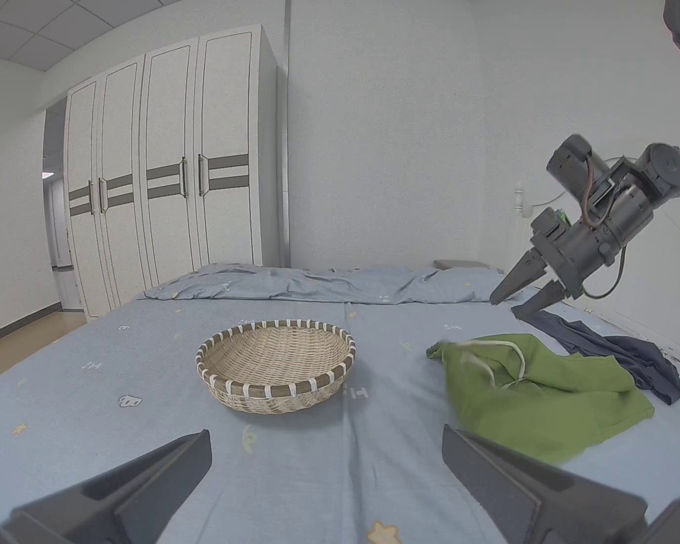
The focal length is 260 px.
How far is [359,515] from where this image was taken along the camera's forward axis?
19.3 cm

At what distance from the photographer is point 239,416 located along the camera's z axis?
33.5cm

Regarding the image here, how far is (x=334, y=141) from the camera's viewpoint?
1.823 m

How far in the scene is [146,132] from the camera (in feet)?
4.104

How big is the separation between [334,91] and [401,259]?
1.377 m

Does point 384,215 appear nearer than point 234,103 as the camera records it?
No

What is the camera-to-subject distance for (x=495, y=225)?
1744 mm

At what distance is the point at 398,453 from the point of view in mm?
280

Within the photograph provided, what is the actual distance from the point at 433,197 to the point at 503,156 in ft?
1.950

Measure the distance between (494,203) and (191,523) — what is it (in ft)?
7.211

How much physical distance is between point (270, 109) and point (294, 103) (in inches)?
11.20

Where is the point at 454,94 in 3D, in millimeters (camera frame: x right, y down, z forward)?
(902, -1422, 1753)

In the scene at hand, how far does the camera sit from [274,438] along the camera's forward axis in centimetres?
30.1

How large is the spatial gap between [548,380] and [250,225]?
1444 mm

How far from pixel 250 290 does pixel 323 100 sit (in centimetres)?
159.4

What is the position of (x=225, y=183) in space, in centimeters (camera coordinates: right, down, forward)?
(-63.6, -51.4, 134.9)

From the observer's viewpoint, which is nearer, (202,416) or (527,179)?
(202,416)

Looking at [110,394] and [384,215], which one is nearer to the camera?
[110,394]

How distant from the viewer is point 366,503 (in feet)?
0.683

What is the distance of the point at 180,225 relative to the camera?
1380 mm

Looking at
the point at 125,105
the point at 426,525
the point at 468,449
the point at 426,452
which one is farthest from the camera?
the point at 125,105

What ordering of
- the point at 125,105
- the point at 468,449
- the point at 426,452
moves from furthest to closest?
the point at 125,105
the point at 426,452
the point at 468,449

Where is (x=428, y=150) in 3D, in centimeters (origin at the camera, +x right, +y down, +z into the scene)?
(67.7, -94.0, 184.9)
